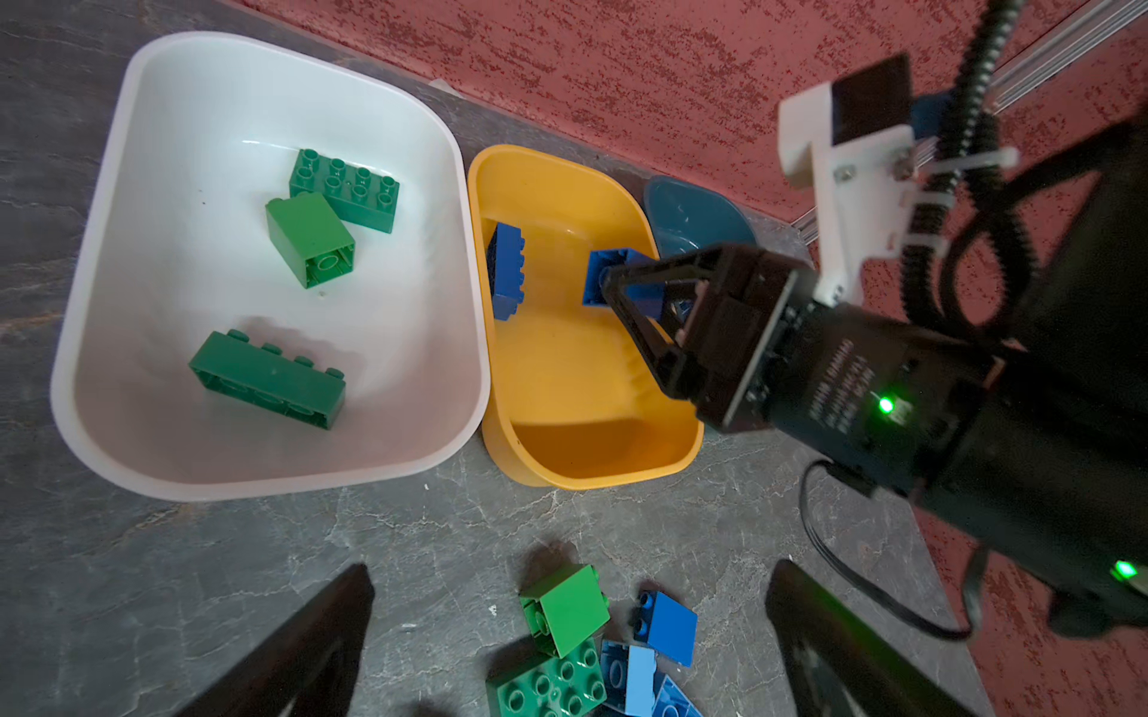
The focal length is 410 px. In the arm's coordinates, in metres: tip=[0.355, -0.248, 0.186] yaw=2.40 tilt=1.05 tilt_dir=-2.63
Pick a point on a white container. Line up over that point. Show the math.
White container: at (181, 270)
Spot straight below the gripper: (416, 592)
Offset right in the picture ≈ -0.153 m
Offset up in the picture ≈ 0.148 m
Picture right, in the arm's axes = (cos(yaw), sin(yaw)) = (cos(2.40), sin(2.40)) = (-0.737, 0.675)
Picture up, in the arm's axes = (-sin(yaw), cos(yaw)) = (-0.675, -0.737)
Move = offset right * picture right + offset up * picture up = -0.153 * (-0.737, 0.675) + 0.148 * (-0.675, -0.737) = (0.013, -0.212) m
Goal = tip + move = (0.355, -0.248) + (0.013, -0.212) = (0.368, -0.460) m
Length of the move = sqrt(0.013^2 + (-0.212)^2) = 0.212 m
Lined up before the move (within 0.02 m)? 0.212 >= 0.02, so no
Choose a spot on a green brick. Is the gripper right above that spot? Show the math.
Green brick: at (360, 195)
Spot straight below the gripper: (416, 592)
Offset right in the picture ≈ -0.079 m
Offset up in the picture ≈ 0.221 m
Picture right, in the arm's axes = (cos(yaw), sin(yaw)) = (cos(2.40), sin(2.40)) = (-0.737, 0.675)
Picture up, in the arm's axes = (-sin(yaw), cos(yaw)) = (-0.675, -0.737)
Move = offset right * picture right + offset up * picture up = -0.079 * (-0.737, 0.675) + 0.221 * (-0.675, -0.737) = (-0.091, -0.216) m
Goal = tip + move = (0.355, -0.248) + (-0.091, -0.216) = (0.264, -0.464) m
Length of the move = sqrt((-0.091)^2 + (-0.216)^2) = 0.234 m
Lined up (within 0.02 m)? 0.234 >= 0.02, so no
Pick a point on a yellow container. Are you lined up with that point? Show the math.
Yellow container: at (583, 426)
Spot straight below the gripper: (416, 592)
Offset right in the picture ≈ 0.109 m
Offset up in the picture ≈ 0.106 m
Picture right, in the arm's axes = (cos(yaw), sin(yaw)) = (cos(2.40), sin(2.40)) = (-0.737, 0.675)
Picture up, in the arm's axes = (-sin(yaw), cos(yaw)) = (-0.675, -0.737)
Move = offset right * picture right + offset up * picture up = 0.109 * (-0.737, 0.675) + 0.106 * (-0.675, -0.737) = (-0.152, -0.005) m
Goal = tip + move = (0.355, -0.248) + (-0.152, -0.005) = (0.203, -0.253) m
Length of the move = sqrt((-0.152)^2 + (-0.005)^2) = 0.152 m
Lined up (within 0.02 m)? 0.152 >= 0.02, so no
